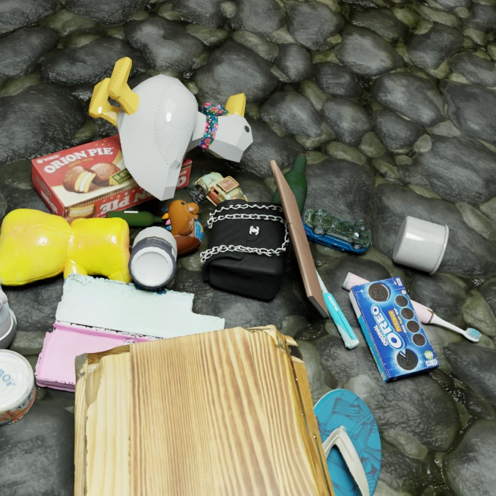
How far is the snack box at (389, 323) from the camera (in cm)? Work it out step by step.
Edges: (372, 281), (412, 374)
Real size ≈ 14.8 cm
Size in pixels = √((412 − 372)² + (374 − 281)²) = 101 px
Focal length ≈ 670 px
Depth = focal length × real size ÷ size in pixels = 670 × 14.8 ÷ 101 = 98.2 cm
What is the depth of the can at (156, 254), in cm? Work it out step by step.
Edges: (152, 226), (152, 290)
Real size ≈ 9.2 cm
Size in pixels = 290 − 226 = 64 px
Depth = focal length × real size ÷ size in pixels = 670 × 9.2 ÷ 64 = 96.3 cm
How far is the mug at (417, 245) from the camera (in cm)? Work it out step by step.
Edges: (428, 221), (413, 268)
Real size ≈ 8.3 cm
Size in pixels = √((428 − 413)² + (268 − 221)²) = 49 px
Depth = focal length × real size ÷ size in pixels = 670 × 8.3 ÷ 49 = 113.5 cm
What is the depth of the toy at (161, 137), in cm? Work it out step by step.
Edges: (93, 91), (253, 142)
Real size ≈ 26.5 cm
Size in pixels = √((253 − 93)² + (142 − 91)²) = 168 px
Depth = focal length × real size ÷ size in pixels = 670 × 26.5 ÷ 168 = 105.7 cm
